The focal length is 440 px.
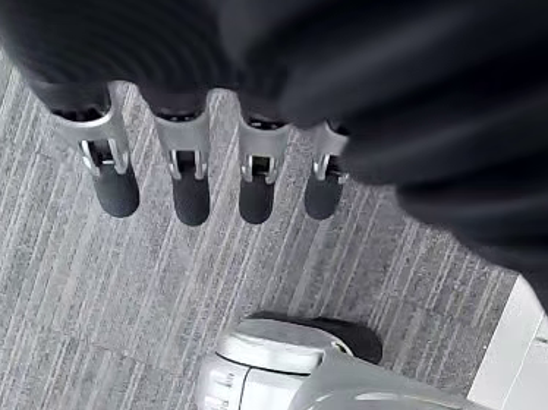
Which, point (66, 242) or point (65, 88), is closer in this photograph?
point (65, 88)

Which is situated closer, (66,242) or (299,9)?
(299,9)

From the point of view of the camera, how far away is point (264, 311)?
23.69 inches

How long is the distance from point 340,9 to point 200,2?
2.3 cm

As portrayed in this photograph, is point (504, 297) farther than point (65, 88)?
Yes

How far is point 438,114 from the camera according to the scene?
63 mm

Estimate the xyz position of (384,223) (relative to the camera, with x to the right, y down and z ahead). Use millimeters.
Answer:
(153, 26, 605)

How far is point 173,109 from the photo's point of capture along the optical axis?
12.4 centimetres

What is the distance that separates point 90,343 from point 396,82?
0.64m

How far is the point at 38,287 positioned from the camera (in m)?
0.62

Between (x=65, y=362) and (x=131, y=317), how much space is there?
11.1cm

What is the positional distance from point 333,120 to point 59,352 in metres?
0.65

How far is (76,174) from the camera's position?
626mm

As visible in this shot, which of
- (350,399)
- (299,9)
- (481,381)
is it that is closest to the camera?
(299,9)

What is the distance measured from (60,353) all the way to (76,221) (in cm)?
18.3

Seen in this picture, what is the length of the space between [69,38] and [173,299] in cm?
56.0

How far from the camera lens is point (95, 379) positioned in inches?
23.88

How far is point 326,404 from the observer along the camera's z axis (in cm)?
19.4

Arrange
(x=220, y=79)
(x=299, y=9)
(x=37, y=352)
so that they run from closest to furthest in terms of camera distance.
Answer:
1. (x=299, y=9)
2. (x=220, y=79)
3. (x=37, y=352)

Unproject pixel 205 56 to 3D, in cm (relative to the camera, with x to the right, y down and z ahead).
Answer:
(-1.2, -2.6, 8.3)

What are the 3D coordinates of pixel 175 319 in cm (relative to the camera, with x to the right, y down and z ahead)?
(-13.6, 15.9, 60.6)

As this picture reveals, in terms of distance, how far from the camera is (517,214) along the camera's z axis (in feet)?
0.22

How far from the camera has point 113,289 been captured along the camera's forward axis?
24.12 inches
